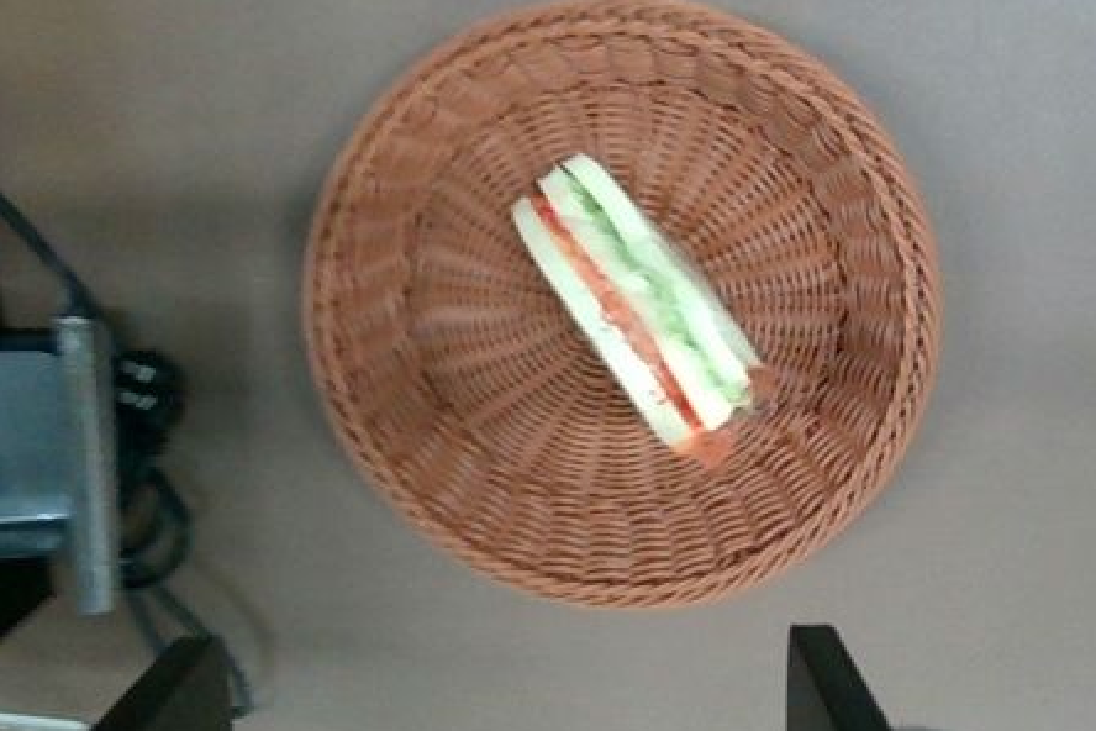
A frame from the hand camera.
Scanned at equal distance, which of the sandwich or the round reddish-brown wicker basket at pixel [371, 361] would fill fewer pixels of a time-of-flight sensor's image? The sandwich.
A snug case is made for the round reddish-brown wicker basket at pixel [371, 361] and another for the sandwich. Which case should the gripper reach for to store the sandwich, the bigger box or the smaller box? The smaller box.
